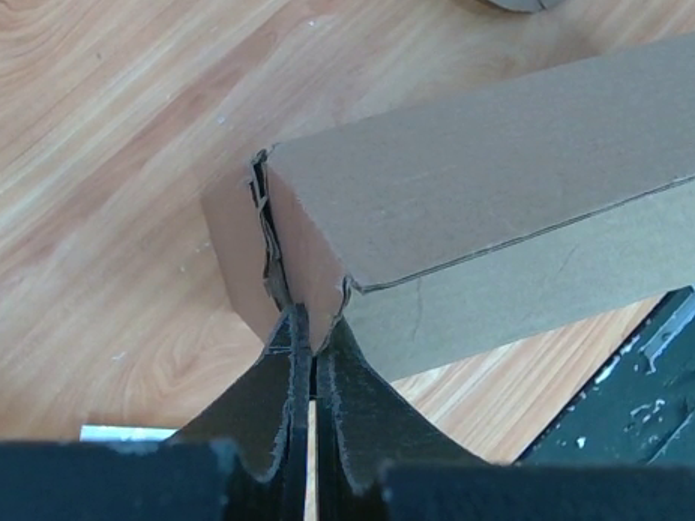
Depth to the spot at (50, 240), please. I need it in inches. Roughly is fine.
12

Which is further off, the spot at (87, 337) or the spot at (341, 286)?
spot at (87, 337)

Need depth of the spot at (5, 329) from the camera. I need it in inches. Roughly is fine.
12

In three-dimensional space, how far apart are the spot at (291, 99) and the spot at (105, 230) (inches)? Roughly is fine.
4

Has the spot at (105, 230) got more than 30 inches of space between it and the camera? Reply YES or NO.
NO

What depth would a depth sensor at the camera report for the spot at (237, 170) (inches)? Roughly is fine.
13

